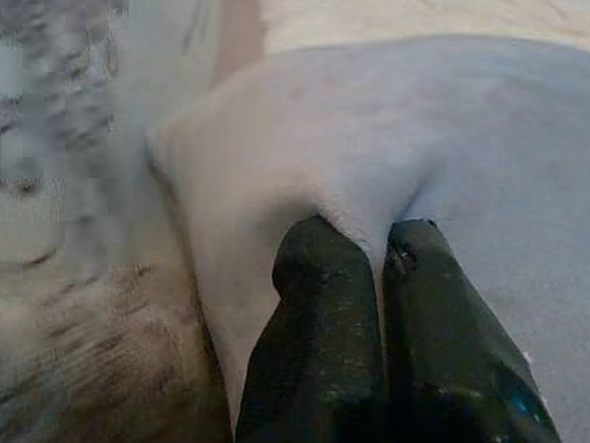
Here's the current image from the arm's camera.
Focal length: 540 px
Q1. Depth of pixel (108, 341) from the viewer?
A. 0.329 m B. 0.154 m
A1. B.

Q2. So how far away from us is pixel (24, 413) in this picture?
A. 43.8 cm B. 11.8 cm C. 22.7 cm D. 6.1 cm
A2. B.

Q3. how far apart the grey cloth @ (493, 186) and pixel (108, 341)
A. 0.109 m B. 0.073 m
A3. A.

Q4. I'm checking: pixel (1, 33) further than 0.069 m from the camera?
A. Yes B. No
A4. A.

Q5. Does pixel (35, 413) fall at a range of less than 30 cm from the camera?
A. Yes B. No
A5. A.

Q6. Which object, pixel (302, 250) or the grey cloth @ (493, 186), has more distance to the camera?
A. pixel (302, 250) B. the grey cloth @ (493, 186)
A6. B.

